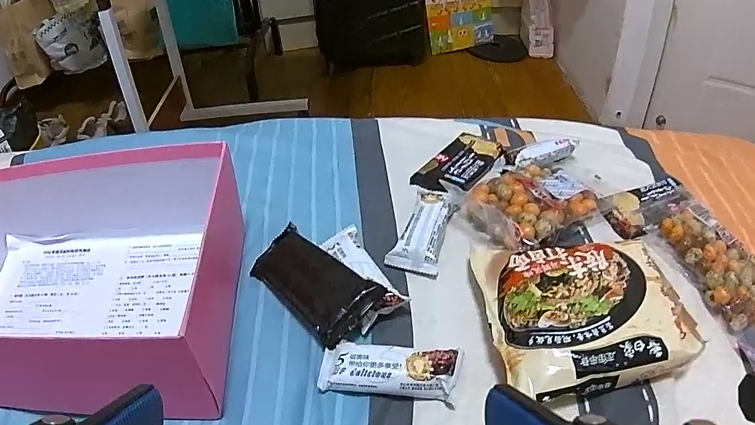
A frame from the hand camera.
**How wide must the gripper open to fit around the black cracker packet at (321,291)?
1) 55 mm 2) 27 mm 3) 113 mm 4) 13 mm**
1)

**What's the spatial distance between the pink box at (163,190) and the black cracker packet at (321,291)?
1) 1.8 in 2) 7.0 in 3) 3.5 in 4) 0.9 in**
2)

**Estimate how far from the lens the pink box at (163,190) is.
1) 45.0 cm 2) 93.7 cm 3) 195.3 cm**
1)

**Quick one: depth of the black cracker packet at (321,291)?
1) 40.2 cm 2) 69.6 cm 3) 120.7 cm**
1)

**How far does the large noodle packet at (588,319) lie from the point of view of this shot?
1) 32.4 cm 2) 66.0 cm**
1)

